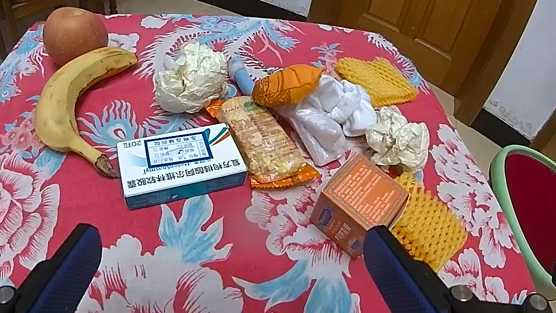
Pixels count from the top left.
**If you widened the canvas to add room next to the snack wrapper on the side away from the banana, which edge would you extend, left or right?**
Right

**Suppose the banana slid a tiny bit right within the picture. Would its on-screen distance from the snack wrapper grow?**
No

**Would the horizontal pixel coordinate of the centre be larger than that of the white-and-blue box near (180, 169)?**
Yes

